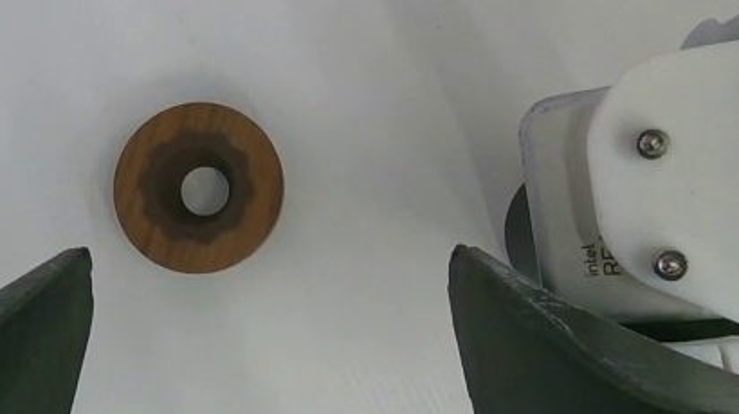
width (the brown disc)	0.098 m
